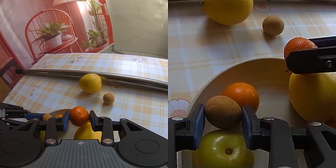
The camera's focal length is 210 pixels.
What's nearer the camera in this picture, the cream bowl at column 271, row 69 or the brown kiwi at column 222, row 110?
The brown kiwi

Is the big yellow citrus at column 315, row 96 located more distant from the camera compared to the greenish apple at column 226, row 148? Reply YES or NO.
YES

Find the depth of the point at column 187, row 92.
0.207 metres

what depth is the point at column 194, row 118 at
0.118 metres

